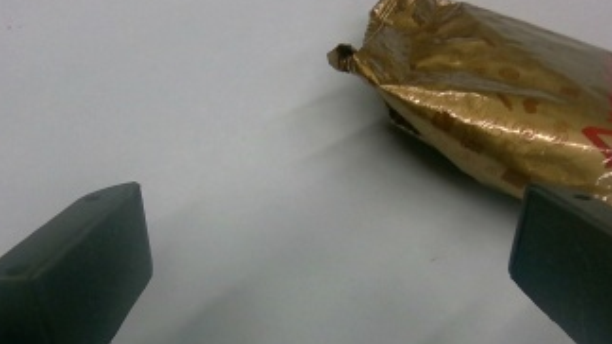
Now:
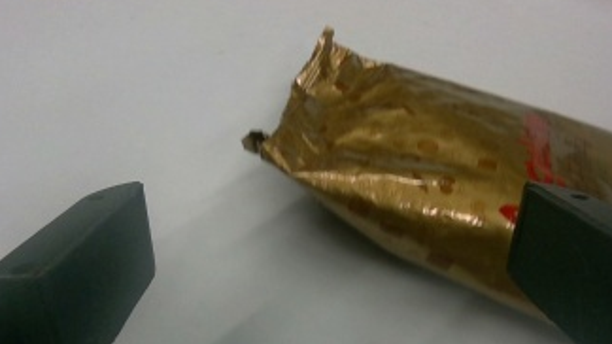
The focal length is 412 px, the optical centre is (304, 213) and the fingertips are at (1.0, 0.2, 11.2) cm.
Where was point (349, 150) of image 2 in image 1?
[431, 72]
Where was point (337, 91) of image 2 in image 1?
[413, 23]
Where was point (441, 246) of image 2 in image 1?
[519, 163]
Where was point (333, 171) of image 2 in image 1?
[420, 86]
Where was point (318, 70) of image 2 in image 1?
[395, 3]
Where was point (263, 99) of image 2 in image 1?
[333, 31]
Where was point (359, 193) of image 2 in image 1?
[445, 107]
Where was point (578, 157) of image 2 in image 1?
out of view
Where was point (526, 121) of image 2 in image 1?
[604, 62]
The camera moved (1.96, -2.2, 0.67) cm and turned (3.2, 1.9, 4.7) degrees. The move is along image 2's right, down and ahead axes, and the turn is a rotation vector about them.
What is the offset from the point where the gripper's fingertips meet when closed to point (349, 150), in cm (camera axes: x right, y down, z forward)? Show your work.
In image 1: (431, 72)
Lens distortion: small
Corrected for the turn = (431, 72) rotated by (-3.2, -1.9, -4.7) degrees = (403, 89)
Parallax in y = 89 − 150 = -61 px
Pixels from centre = 89 − 213 = -124 px
Depth = (focal length × move down − pixels from centre × move ahead) / parallax = (412 × (-2.2) − (-124) × 0.67) / (-61) = (-906.4 − (-83.08)) / (-61) = -823.32 / (-61) = 13.5 cm
Right of the camera = (x − centre x) × depth / focal length = (349 − 304) × 13.5 / 412 = 1.5 cm
Down from the camera = (y − centre y) × depth / focal length = (150 − 213) × 13.5 / 412 = -2.1 cm
Offset = (right, down, depth) − fingertips = (1.5, -2.1, 13.5) − (1.0, 0.2, 11.2) = (0.5, -2.3, 2.3) cm
Between the fingers? no
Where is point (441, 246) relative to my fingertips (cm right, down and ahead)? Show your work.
In image 1: (519, 163)
Lens distortion: small
Corrected for the turn = (519, 163) rotated by (-3.2, -1.9, -4.7) degrees = (497, 170)
Parallax in y = 170 − 246 = -76 px
Pixels from centre = 170 − 213 = -43 px
Depth = (focal length × move down − pixels from centre × move ahead) / parallax = (412 × (-2.2) − (-43) × 0.67) / (-76) = (-906.4 − (-28.81)) / (-76) = -877.59 / (-76) = 11.5 cm
Right of the camera = (x − centre x) × depth / focal length = (441 − 304) × 11.5 / 412 = 3.8 cm
Down from the camera = (y − centre y) × depth / focal length = (246 − 213) × 11.5 / 412 = 0.9 cm
Offset = (right, down, depth) − fingertips = (3.8, 0.9, 11.5) − (1.0, 0.2, 11.2) = (2.8, 0.7, 0.3) cm
Between the fingers? maybe
